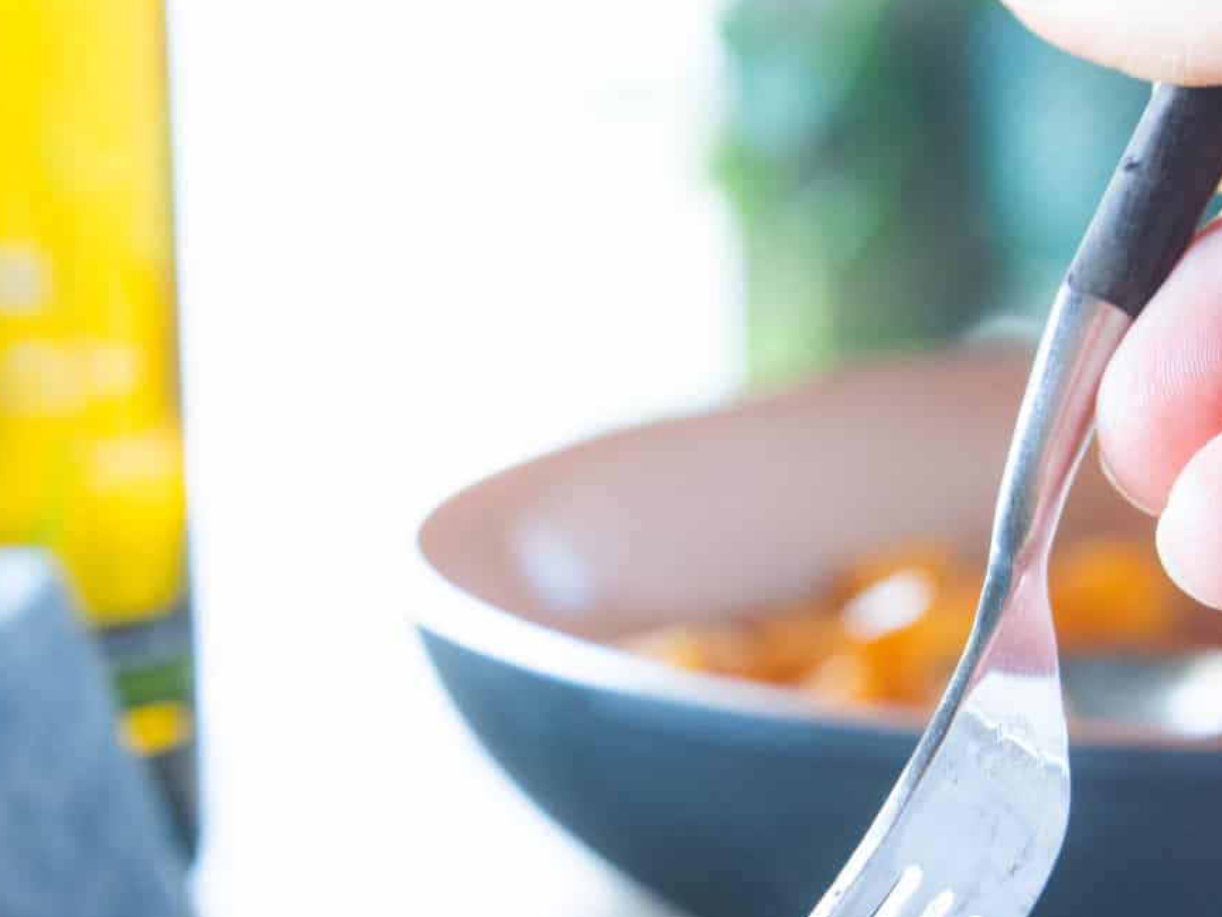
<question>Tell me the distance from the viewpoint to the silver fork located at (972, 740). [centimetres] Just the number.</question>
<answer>40.8</answer>
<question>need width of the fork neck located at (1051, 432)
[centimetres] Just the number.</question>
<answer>0.8</answer>
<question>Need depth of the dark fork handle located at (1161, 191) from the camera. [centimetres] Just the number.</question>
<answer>42.7</answer>
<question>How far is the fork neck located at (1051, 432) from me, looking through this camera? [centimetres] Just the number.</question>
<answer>42.5</answer>
